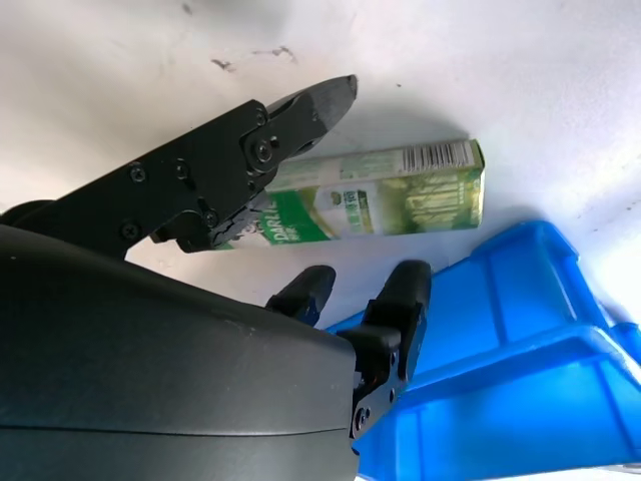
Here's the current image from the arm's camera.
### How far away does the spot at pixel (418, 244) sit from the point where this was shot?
About 23.8 centimeters.

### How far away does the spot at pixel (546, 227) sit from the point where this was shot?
About 20.9 centimeters.

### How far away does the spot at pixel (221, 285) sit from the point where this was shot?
About 29.3 centimeters.

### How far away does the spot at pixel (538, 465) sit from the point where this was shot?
About 27.8 centimeters.

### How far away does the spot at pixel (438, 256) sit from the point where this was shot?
About 24.4 centimeters.

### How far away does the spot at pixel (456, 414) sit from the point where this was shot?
About 34.1 centimeters.

